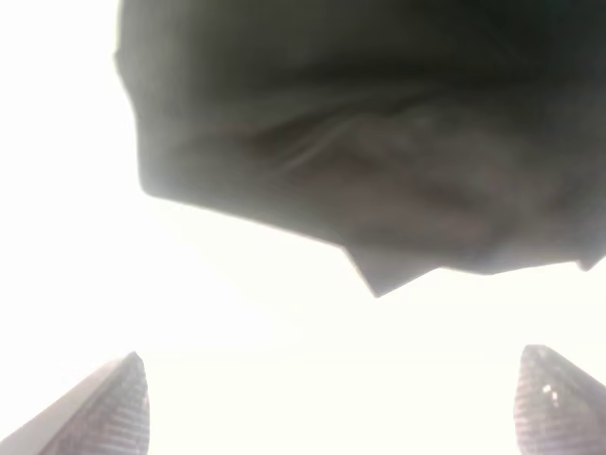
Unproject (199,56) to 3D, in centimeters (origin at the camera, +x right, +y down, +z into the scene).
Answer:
(-3.4, -5.6, 19.4)

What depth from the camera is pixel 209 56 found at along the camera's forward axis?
0.194 metres

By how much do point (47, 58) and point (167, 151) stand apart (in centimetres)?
5.1

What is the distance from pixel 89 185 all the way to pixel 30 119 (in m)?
0.030

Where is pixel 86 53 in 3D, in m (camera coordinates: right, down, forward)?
(-0.073, -0.058, 0.196)

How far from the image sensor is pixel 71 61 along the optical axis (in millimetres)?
197

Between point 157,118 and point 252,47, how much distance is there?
0.131ft

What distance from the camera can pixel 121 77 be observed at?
0.196m

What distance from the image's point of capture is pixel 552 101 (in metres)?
0.194

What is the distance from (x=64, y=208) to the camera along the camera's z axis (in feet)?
0.650

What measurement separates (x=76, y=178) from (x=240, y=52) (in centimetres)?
7.0

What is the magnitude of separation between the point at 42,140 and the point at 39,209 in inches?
0.93

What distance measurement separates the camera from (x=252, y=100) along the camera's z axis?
0.197 m

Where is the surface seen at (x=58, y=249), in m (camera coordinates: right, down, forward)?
(-0.083, 0.009, 0.199)

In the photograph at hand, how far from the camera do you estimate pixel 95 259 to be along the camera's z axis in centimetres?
19.8

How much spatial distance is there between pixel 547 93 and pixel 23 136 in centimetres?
17.8

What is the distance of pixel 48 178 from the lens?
19.9 cm

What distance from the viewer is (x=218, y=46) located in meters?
0.193
